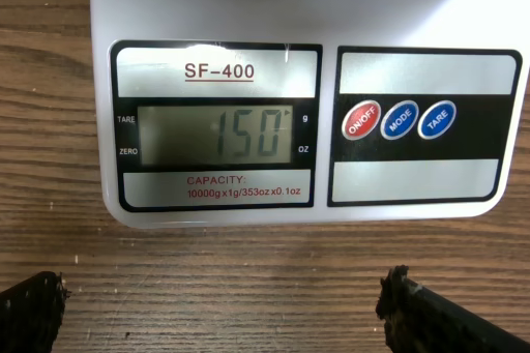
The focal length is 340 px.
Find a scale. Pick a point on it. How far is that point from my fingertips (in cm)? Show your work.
Where the fingertips would meet: at (224, 293), depth ≈ 9.5 cm
Scale: at (311, 28), depth ≈ 10.9 cm
Forward = object depth - fingertip depth = 10.9 - 9.5 = 1.4 cm
Right of the fingertips ≈ 2.8 cm
Down from the fingertips ≈ -8.1 cm
Total distance = sqrt(forward^2 + right^2 + down^2) = sqrt(1.4^2 + 2.8^2 + (-8.1)^2) = 8.7 cm
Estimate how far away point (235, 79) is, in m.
0.110
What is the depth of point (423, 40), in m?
0.114
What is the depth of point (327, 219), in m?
0.125
